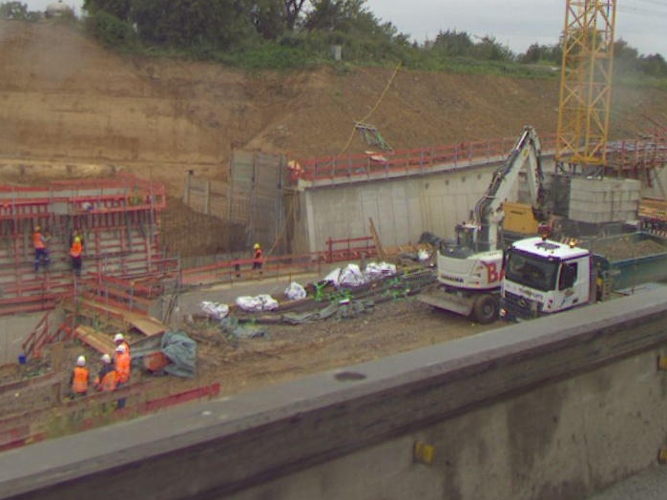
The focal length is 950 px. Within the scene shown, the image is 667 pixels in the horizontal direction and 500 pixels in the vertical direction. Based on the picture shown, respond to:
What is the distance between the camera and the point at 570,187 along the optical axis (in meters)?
49.9

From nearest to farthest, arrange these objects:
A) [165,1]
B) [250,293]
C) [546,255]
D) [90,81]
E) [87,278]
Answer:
1. [546,255]
2. [87,278]
3. [250,293]
4. [90,81]
5. [165,1]

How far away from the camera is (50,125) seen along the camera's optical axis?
6219cm

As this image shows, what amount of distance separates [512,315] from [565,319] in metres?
1.76

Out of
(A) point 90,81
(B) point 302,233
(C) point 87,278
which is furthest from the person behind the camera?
(A) point 90,81

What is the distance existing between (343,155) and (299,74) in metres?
17.1

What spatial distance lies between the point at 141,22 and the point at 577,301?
167ft

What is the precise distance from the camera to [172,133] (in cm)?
6342

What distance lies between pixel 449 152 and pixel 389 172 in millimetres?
5768

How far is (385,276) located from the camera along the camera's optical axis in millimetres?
42745

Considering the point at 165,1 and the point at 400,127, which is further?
the point at 165,1

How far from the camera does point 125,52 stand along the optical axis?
222 ft

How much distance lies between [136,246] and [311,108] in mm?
21048

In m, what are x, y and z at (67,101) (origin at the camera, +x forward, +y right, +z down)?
(63.70, -18.42, -9.75)

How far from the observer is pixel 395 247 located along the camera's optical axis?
5386 cm

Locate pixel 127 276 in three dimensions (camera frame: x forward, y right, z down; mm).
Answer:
(38228, -8360, 1075)

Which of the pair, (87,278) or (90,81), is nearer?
(87,278)

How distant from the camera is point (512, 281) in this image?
113 ft

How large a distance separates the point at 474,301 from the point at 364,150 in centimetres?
2272

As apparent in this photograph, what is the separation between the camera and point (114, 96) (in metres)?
64.5

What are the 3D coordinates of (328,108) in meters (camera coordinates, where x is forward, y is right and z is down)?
(60.80, -0.25, -8.70)

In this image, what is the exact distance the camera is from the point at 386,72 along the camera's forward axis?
230 feet

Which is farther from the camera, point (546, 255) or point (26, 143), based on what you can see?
point (26, 143)
